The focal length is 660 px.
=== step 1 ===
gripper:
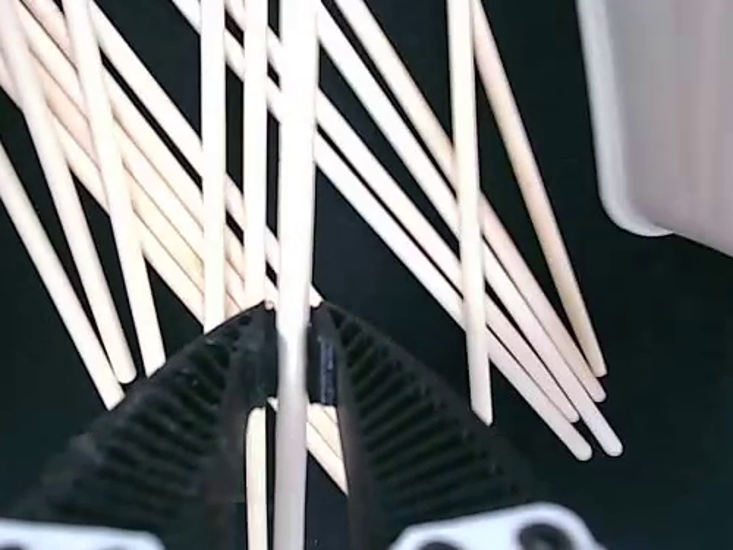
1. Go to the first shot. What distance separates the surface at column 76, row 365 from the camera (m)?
0.183 metres
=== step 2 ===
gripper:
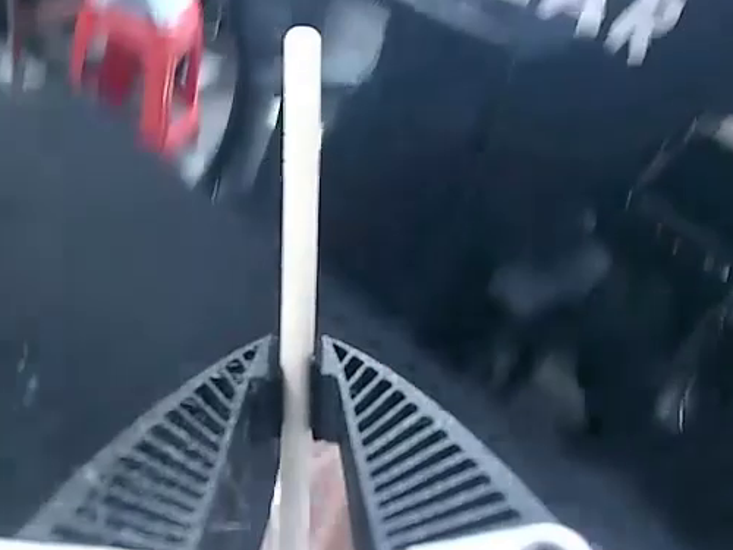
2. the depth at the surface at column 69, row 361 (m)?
0.420 metres
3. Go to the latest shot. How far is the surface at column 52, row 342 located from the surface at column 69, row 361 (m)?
0.019 metres
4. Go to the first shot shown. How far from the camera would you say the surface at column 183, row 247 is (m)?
0.178 metres
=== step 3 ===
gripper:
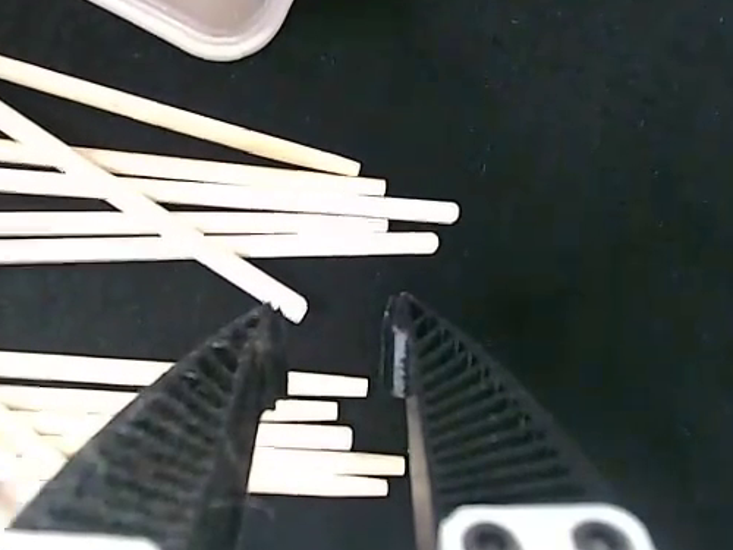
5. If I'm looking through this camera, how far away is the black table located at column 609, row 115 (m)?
0.196 metres
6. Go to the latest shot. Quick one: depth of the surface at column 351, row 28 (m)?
0.186 metres
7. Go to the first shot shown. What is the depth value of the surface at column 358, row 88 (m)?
0.172 metres
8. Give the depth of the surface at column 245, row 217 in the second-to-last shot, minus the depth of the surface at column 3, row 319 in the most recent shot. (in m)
0.397 metres
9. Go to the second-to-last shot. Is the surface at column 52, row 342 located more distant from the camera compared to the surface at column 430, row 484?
Yes
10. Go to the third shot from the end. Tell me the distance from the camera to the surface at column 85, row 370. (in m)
0.184 metres
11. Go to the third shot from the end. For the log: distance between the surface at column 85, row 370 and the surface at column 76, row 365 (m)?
0.003 metres
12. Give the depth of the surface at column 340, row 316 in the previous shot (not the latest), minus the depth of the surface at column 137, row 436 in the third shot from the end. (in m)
0.419 metres
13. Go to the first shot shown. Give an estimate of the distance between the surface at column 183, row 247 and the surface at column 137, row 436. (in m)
0.090 metres
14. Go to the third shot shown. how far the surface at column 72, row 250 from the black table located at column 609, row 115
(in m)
0.154 metres
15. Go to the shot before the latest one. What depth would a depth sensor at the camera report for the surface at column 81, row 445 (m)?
0.385 metres
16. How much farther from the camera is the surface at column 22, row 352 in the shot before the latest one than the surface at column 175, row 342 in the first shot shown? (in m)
0.228 metres
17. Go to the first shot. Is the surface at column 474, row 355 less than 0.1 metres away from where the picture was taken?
No
